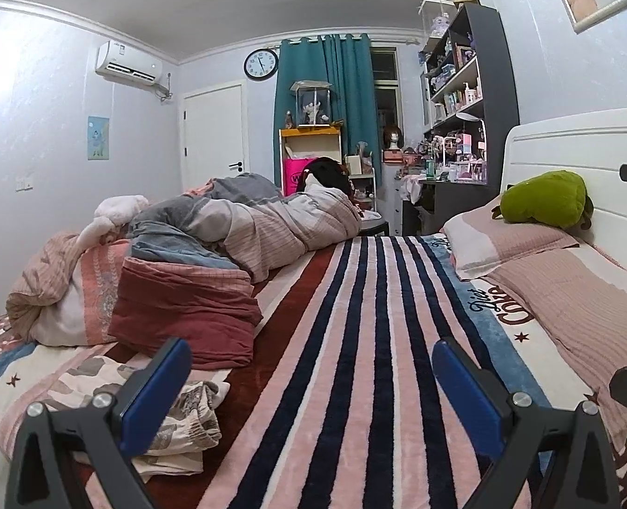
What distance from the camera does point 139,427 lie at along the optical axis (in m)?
0.067

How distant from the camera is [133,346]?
45.5cm

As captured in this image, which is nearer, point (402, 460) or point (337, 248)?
point (402, 460)

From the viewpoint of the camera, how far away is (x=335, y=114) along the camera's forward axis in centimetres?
275.7

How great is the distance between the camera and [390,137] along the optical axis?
9.348 feet

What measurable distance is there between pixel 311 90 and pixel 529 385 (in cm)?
296.5

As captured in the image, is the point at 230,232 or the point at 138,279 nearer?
the point at 138,279

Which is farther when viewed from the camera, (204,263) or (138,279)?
(204,263)

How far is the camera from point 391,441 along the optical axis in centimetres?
30.0

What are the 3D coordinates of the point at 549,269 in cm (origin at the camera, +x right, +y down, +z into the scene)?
(64.7, 3.9, 58.1)

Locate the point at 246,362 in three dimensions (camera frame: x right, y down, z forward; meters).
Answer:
(-0.119, 0.192, 0.474)

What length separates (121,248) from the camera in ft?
1.928

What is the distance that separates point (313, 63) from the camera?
8.616 ft

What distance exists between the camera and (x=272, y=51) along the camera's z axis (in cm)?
269.9

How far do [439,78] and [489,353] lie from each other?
2.391 m

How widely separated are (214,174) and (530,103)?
325.8 centimetres

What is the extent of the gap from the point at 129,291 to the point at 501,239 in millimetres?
1033

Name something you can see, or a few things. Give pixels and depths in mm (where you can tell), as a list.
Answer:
- red folded blanket [185, 309]: 512 mm
- bed [361, 361]: 484 mm
- pants [174, 412]
